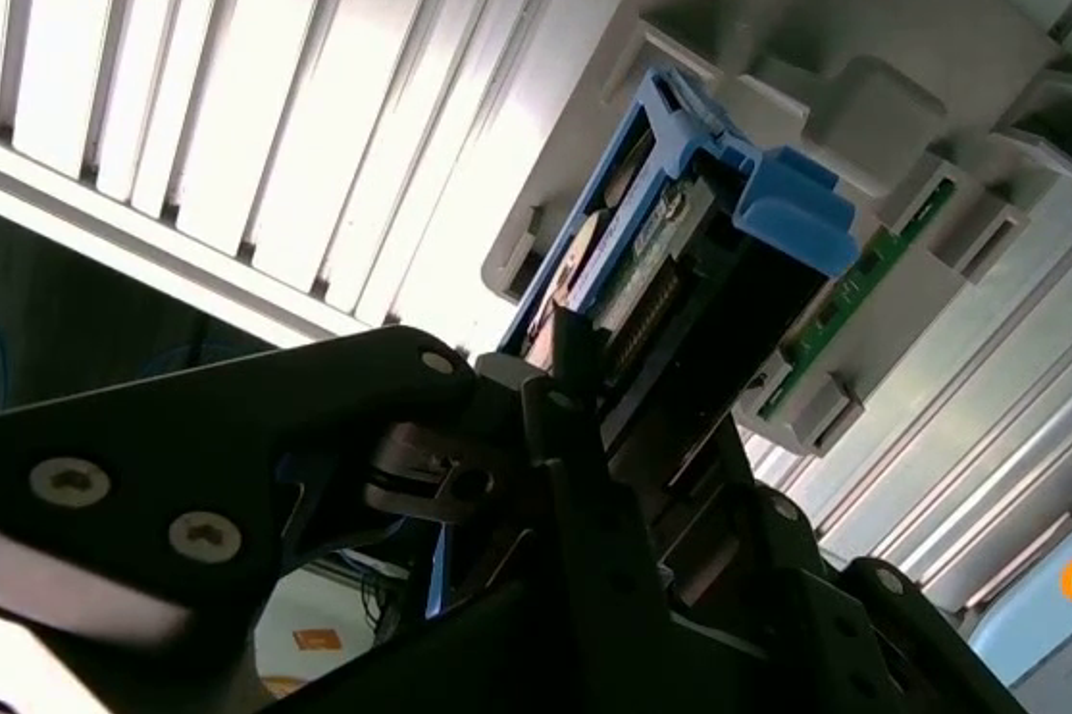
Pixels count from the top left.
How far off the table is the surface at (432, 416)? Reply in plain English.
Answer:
It's 278 mm up.
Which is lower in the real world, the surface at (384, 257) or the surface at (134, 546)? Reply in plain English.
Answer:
The surface at (384, 257) is lower.
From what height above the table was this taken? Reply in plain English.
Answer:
It's 370 mm up.
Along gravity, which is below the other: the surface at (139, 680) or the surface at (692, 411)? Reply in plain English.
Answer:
It's the surface at (692, 411).
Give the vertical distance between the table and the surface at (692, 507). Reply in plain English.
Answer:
Its height is 258 mm.
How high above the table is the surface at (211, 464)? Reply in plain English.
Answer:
It's 307 mm up.
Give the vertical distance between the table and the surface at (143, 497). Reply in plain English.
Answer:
It's 315 mm up.
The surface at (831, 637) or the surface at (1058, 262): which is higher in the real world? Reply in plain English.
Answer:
It's the surface at (831, 637).
